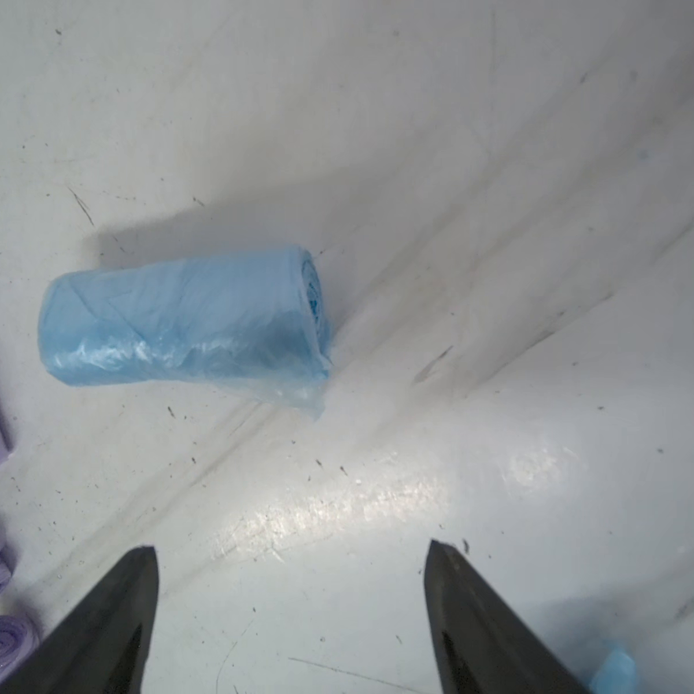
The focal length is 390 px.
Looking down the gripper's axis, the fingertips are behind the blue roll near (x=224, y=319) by 42 mm.
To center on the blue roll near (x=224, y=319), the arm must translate left.
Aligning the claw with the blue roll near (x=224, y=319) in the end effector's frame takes 20 mm to the left and 44 mm up.
